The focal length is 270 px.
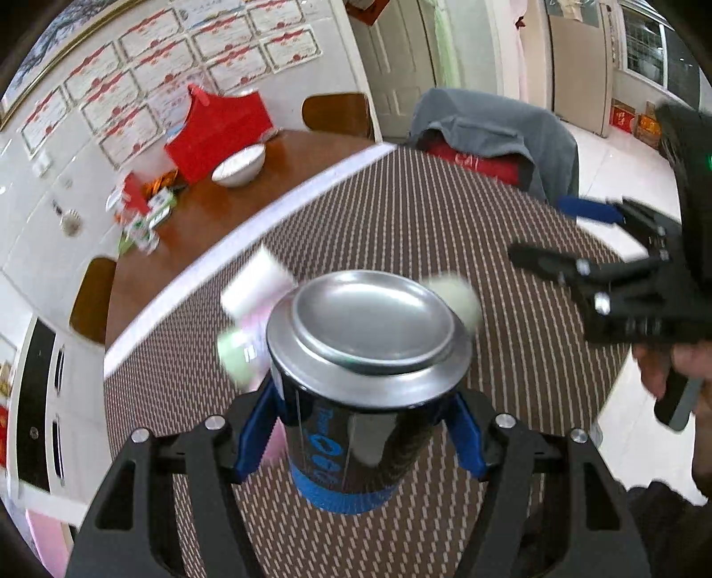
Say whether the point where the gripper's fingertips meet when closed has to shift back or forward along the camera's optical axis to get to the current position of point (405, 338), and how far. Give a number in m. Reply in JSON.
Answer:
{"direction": "back", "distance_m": 0.047}

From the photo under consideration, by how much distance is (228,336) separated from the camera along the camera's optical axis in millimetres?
250

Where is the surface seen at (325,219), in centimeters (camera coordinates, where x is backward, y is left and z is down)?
(-43.5, 5.4, -12.8)

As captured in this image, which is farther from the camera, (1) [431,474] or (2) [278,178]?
(2) [278,178]

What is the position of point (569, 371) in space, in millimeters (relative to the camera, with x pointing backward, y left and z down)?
(-205, -210, 73)

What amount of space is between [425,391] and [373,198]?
1.360ft

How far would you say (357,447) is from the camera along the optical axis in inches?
3.13

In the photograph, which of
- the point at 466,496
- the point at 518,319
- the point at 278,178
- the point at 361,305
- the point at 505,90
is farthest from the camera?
the point at 505,90

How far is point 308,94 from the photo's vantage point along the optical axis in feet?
3.480

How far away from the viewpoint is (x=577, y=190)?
1.462ft

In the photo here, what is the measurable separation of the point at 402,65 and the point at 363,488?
95.27 inches

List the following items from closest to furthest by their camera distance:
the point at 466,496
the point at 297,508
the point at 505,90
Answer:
the point at 466,496 → the point at 297,508 → the point at 505,90

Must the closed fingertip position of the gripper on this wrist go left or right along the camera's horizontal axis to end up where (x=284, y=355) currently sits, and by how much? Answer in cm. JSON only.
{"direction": "left", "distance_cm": 2.2}

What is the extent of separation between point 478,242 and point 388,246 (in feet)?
0.397

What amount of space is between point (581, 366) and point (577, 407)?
4.5 centimetres

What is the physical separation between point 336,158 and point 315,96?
59.7cm

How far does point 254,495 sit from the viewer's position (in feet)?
0.689

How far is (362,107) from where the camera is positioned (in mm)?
752

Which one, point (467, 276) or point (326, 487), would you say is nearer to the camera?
point (326, 487)

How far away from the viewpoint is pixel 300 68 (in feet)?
3.092

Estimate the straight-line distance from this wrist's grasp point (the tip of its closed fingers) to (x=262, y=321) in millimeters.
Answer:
151

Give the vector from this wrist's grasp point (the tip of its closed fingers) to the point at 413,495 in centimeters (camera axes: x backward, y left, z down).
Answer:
(-5.5, -4.7, 13.5)

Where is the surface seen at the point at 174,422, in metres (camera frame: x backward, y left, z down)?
(-0.277, 0.246, 0.167)

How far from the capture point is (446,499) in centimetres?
17.6

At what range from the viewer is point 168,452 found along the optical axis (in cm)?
6.1

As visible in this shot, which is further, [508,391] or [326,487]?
[508,391]

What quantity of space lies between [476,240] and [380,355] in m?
0.309
